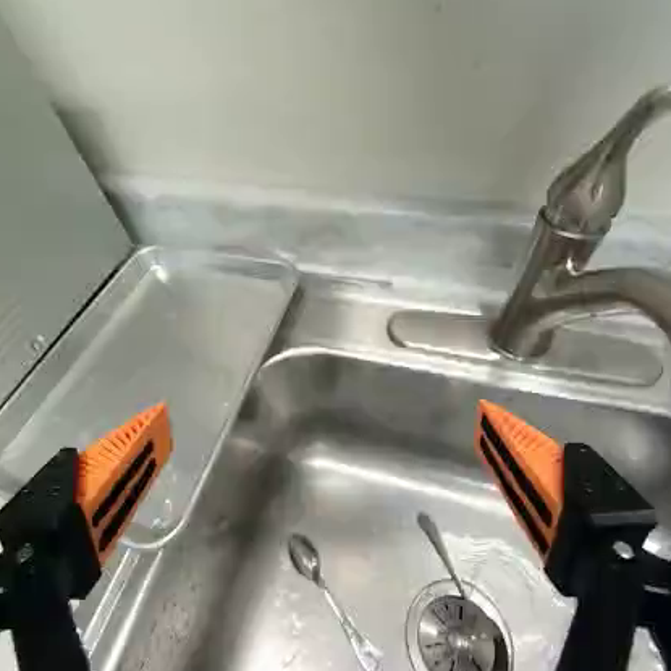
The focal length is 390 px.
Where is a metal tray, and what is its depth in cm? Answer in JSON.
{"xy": [178, 332], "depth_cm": 44.9}
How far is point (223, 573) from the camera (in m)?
0.402
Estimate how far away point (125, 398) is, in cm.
39.7
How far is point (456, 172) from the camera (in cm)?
38.8
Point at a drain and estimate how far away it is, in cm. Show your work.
Position in the image: (458, 641)
Edges: (409, 652), (501, 621)
Apparent size = √((501 - 409)² + (652 - 621)²) = 97 px
Physical size ≈ 10.9 cm
Depth = focal length × physical size / apparent size = 390 × 10.9 / 97 = 43.8 cm
